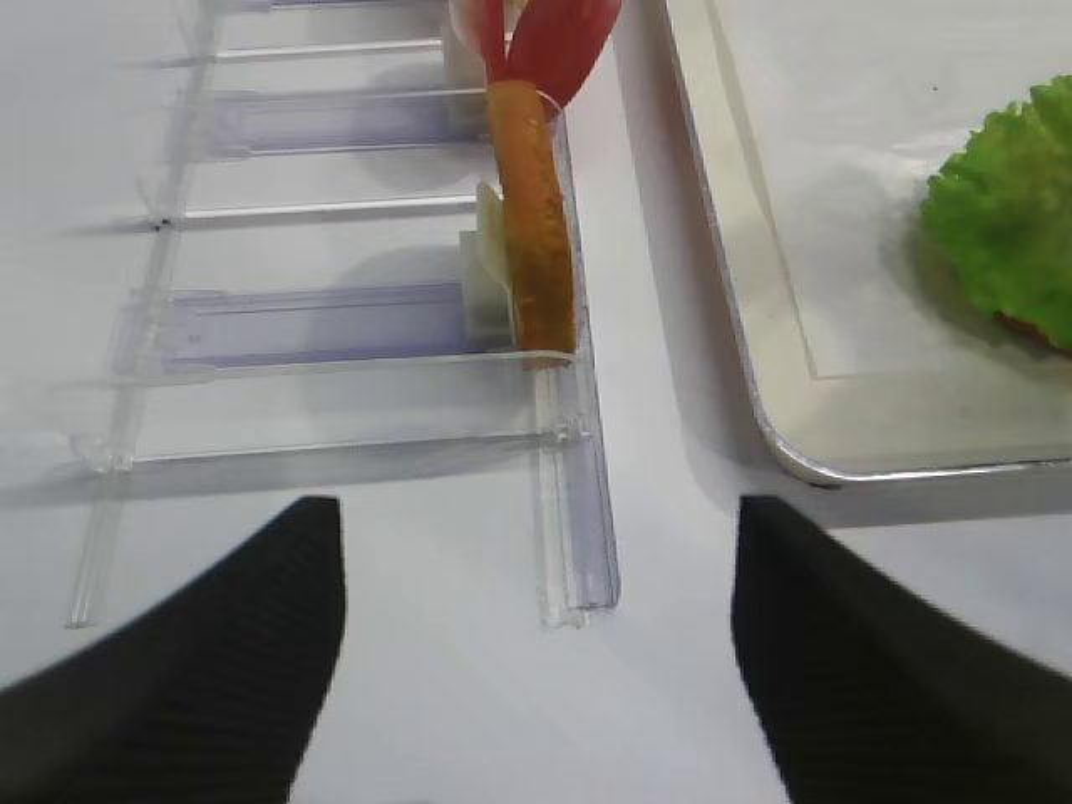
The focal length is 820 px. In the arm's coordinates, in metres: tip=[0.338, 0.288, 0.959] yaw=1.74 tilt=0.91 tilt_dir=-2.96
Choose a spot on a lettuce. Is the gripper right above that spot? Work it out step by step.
Lettuce: at (1014, 208)
Going straight down, the gripper lands at: (549, 709)
Offset right in the picture ≈ 0.153 m
Offset up in the picture ≈ 0.139 m
Picture right, in the arm's axes = (cos(yaw), sin(yaw)) = (cos(1.74), sin(1.74)) = (-0.168, 0.986)
Picture up, in the arm's axes = (-sin(yaw), cos(yaw)) = (-0.986, -0.168)
Move = offset right · picture right + offset up · picture up = 0.153 · (-0.168, 0.986) + 0.139 · (-0.986, -0.168) = (-0.163, 0.128) m
New position = tip + move = (0.338, 0.288) + (-0.163, 0.128) = (0.175, 0.416) m
Distance to move = √((-0.163)² + 0.128²) = 0.207 m
Lined up (within 0.02 m)? 0.207 ≥ 0.02, so no
